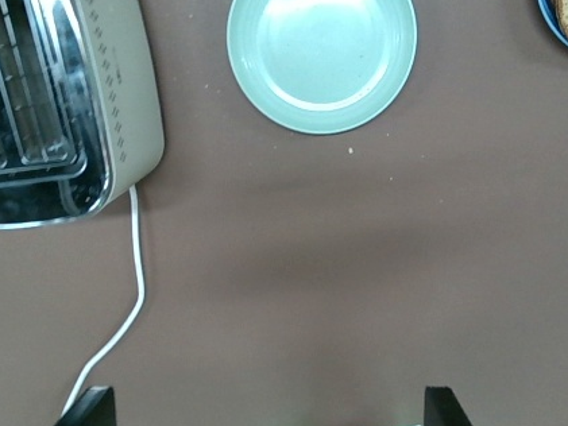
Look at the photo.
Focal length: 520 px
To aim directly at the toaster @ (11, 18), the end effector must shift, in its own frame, up.
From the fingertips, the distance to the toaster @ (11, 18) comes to 15.4 inches.
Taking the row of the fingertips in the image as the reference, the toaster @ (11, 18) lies above it.
